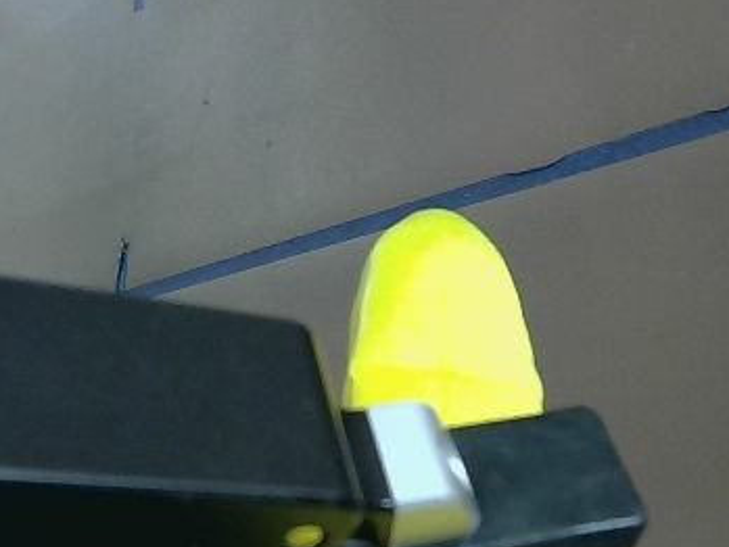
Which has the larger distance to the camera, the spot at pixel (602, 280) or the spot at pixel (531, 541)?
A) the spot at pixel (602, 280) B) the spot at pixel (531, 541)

A

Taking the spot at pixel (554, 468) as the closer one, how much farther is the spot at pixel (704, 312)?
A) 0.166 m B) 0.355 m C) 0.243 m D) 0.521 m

C

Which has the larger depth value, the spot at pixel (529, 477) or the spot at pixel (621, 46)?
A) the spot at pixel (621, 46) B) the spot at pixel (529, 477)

A

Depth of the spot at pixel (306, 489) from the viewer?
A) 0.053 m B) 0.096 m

B

